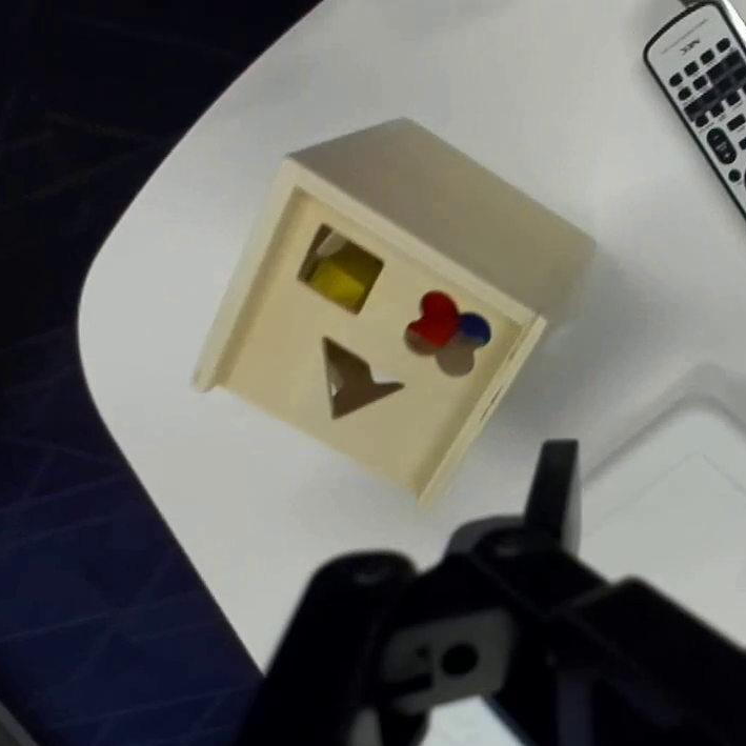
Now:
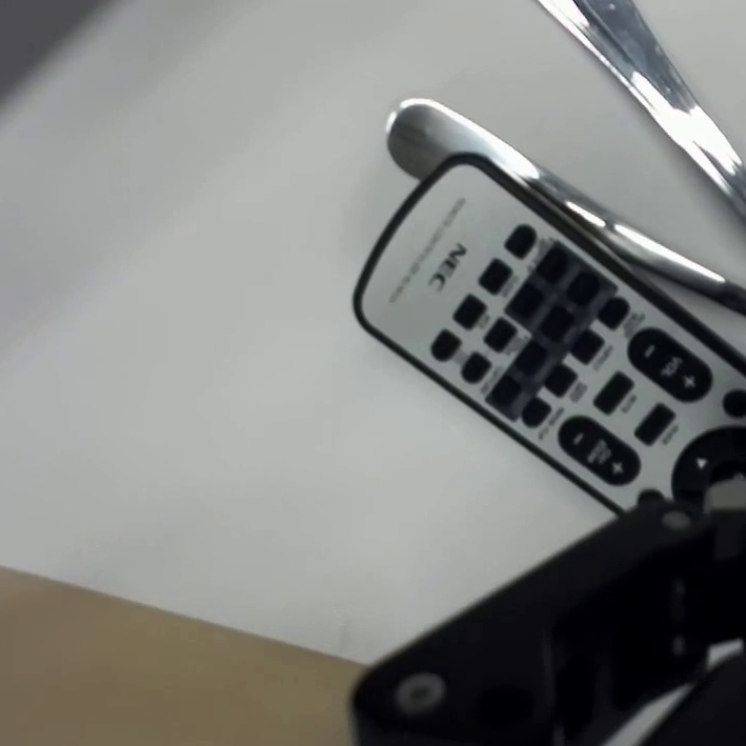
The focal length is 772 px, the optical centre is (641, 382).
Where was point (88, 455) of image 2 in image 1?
[486, 79]
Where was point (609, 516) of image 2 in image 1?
[716, 177]
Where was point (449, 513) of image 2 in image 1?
[639, 159]
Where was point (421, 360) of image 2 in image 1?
[664, 84]
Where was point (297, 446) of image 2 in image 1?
[583, 106]
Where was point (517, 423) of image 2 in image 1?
[692, 123]
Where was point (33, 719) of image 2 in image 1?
[467, 179]
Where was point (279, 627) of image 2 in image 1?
[541, 190]
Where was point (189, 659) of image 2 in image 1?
[509, 186]
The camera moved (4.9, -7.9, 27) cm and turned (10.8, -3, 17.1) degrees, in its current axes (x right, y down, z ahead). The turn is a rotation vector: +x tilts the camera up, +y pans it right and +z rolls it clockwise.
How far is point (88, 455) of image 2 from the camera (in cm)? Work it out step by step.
In image 1: (486, 79)
Lens distortion: small
With the camera's turn undone = (486, 79) rotated by (-10.8, 3, -17.1) degrees = (477, 286)
Disparity in x = 477 - 88 = 389 px
Pixels from centre = 477 - 641 = -164 px
Depth = (focal length * move right - pixels from centre * move ahead) / disparity = (772 * 4.9 - (-164) * 27) / 389 = (3782.8 - (-4428)) / 389 = 8210.8 / 389 = 21.1 cm
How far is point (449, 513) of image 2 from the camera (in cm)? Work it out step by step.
In image 1: (639, 159)
Lens distortion: small
With the camera's turn undone = (639, 159) rotated by (-10.8, 3, -17.1) degrees = (636, 312)
Disparity in y = 312 - 513 = -201 px
Pixels from centre = 312 - 382 = -70 px
Depth = (focal length * move down - pixels from centre * move ahead) / disparity = (772 * (-7.9) - (-70) * 27) / (-201) = (-6098.8 - (-1890)) / (-201) = -4208.8 / (-201) = 20.9 cm
